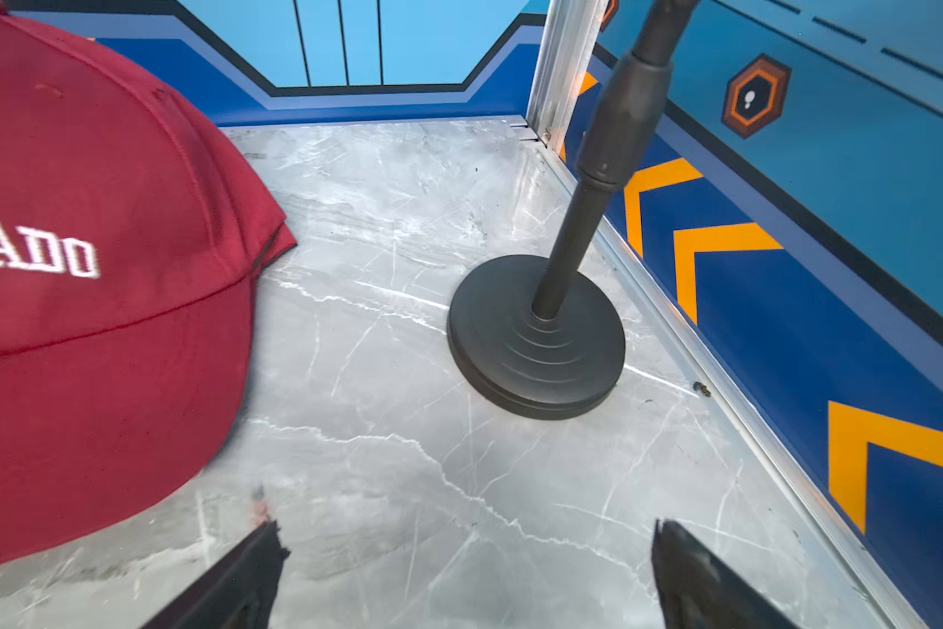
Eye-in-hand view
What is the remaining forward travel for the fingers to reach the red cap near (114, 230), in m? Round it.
0.10
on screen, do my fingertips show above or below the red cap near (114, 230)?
below
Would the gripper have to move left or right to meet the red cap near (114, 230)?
left
